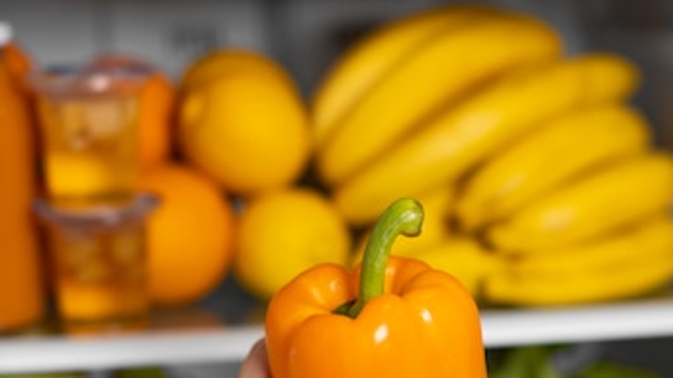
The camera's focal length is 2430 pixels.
### Give me the direct distance from the yellow banana seen at (433, 85) to the orange fruit seen at (186, 234). Answer in a sentence.
I get 16 cm.

### What is the length of the orange fruit seen at (186, 234) at its widest or tallest, whichever is longer? Tell me briefly.
Maybe 8 cm.

### depth from camera for the bunch of banana seen at (505, 157)
Tell me briefly.
Looks like 133 cm.

### How far apart are the bunch of banana seen at (505, 157) and the orange bell pepper seen at (378, 345) in real space, point to point? Answer in a sentence.
It's about 38 cm.

